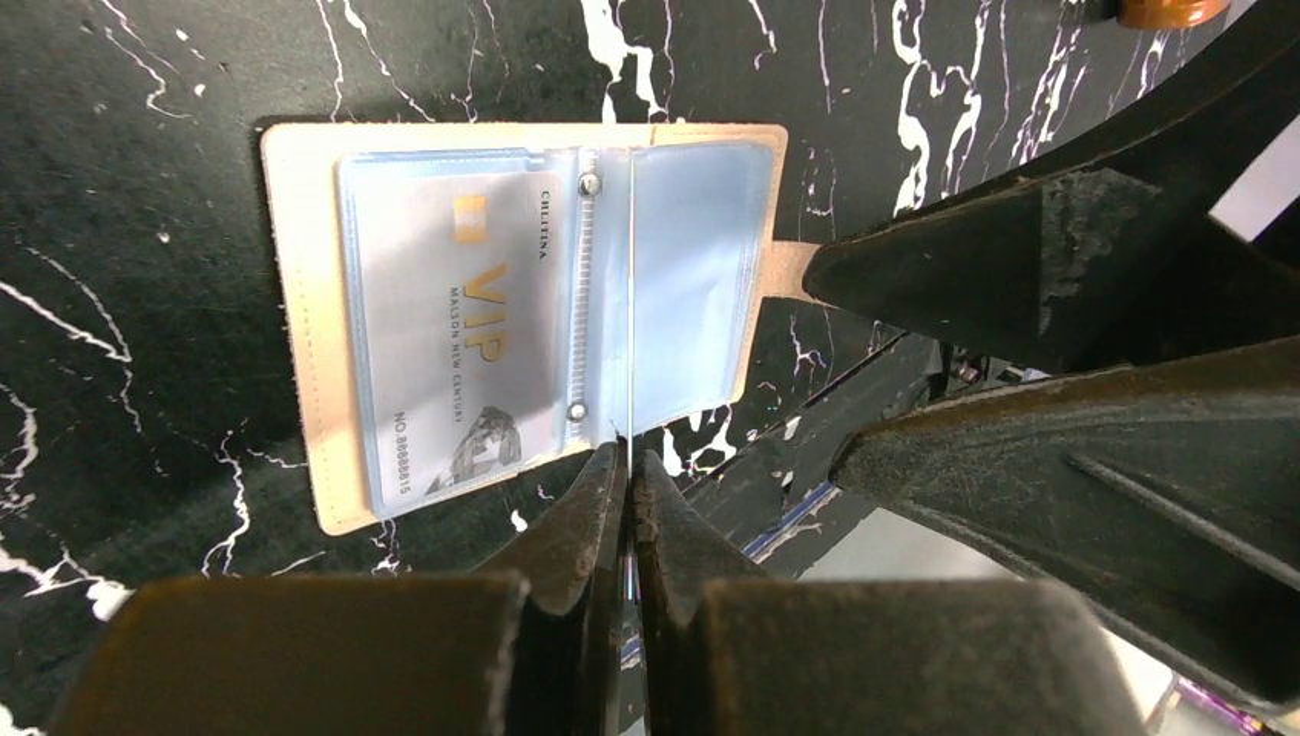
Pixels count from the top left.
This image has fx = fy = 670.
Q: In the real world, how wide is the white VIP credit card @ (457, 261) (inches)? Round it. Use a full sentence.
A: Side to side, the width of the white VIP credit card @ (457, 261) is about 2 in.
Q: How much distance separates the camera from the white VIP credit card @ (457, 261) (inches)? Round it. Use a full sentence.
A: From the lens, the white VIP credit card @ (457, 261) is about 6 in away.
